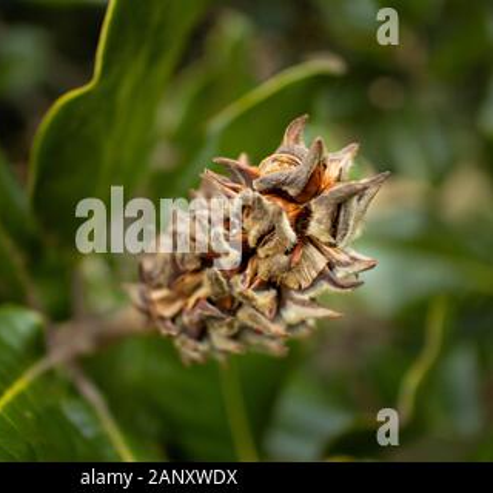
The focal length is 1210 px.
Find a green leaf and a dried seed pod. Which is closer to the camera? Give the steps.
Green leaf: pixel (253, 120), depth: about 42.5 cm
Dried seed pod: pixel (268, 251), depth: about 32.0 cm
Comparison: 32.0 < 42.5
Answer: dried seed pod
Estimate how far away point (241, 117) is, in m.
0.423
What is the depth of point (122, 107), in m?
0.382
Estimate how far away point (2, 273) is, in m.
0.401
